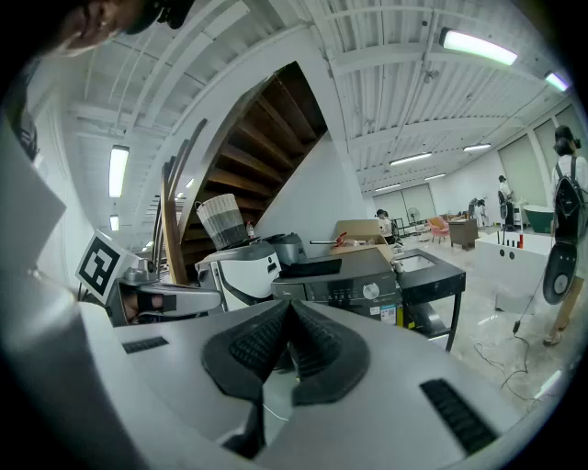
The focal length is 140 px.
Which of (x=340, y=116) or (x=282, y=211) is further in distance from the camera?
(x=282, y=211)

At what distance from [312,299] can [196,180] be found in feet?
4.798

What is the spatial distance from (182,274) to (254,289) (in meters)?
1.127

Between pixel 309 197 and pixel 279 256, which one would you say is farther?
pixel 309 197

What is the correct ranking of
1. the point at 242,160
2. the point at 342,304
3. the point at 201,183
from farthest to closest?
the point at 242,160 → the point at 201,183 → the point at 342,304

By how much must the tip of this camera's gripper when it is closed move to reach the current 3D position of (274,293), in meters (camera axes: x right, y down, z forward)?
(-0.099, 0.273, 0.604)

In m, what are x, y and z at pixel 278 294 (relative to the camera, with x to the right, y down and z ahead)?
(-0.079, 0.322, 0.693)

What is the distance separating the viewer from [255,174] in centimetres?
170.9

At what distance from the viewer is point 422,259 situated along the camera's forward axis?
111.9cm

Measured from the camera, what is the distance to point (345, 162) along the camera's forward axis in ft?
6.858

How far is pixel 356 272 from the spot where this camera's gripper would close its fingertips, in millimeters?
564

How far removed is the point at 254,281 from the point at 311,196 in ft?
4.983

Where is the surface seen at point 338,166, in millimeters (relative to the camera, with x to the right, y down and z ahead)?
(669, -1000, 1915)

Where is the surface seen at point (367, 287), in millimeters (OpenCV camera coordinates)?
(295, 218, 494)

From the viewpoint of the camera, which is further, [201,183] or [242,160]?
[242,160]

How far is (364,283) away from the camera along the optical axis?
0.513 m

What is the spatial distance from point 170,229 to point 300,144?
2.053 meters

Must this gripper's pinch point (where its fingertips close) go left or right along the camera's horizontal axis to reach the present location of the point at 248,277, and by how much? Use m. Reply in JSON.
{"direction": "left", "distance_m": 0.320}

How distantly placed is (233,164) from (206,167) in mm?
337

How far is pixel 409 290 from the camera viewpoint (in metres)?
0.756

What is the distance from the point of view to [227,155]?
45.79 inches

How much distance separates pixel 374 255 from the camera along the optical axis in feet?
2.499

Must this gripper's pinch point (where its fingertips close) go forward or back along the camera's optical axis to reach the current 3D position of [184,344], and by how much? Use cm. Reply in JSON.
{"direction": "back", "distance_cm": 6.5}

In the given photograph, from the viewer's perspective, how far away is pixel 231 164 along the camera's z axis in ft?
4.411

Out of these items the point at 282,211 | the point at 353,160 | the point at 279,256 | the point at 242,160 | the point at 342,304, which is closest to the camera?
the point at 342,304

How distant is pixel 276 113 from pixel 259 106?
28.6 cm

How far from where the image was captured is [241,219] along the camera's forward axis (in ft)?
4.031
